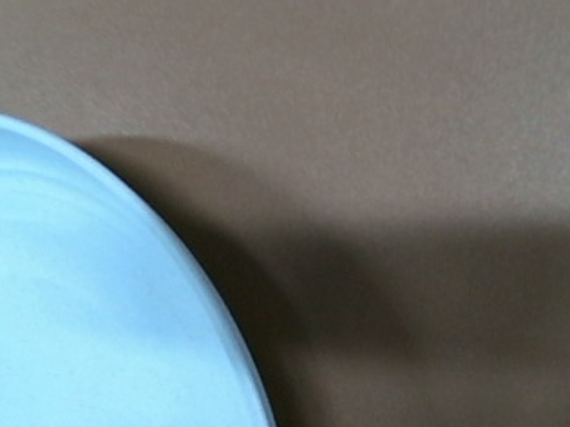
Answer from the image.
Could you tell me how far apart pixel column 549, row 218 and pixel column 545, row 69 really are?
32 millimeters.
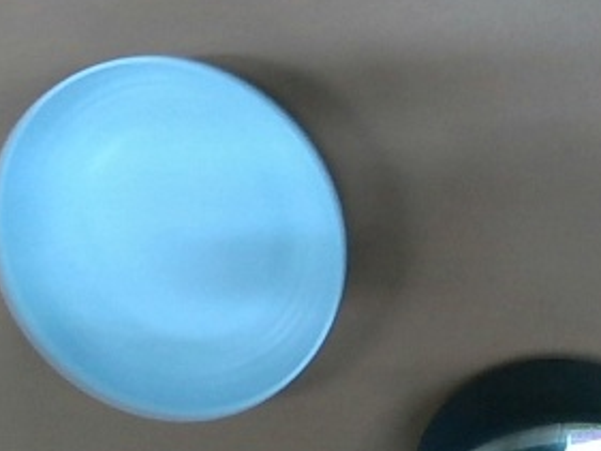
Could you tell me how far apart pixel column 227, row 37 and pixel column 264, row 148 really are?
61 millimeters.
